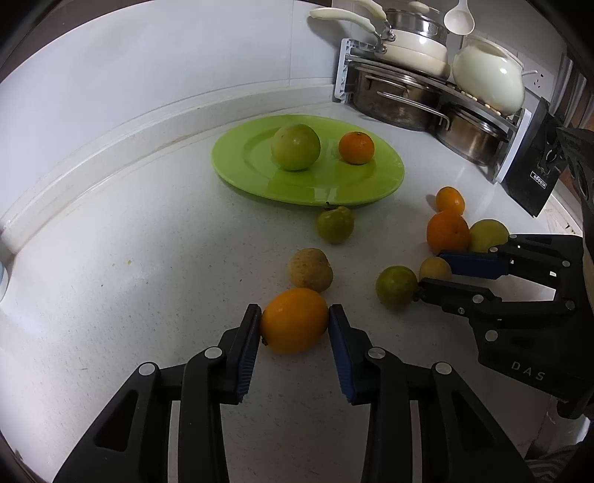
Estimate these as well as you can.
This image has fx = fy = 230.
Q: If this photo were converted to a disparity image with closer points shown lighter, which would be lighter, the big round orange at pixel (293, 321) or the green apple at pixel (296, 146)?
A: The big round orange
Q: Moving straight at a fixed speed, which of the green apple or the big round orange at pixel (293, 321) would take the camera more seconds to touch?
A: The green apple
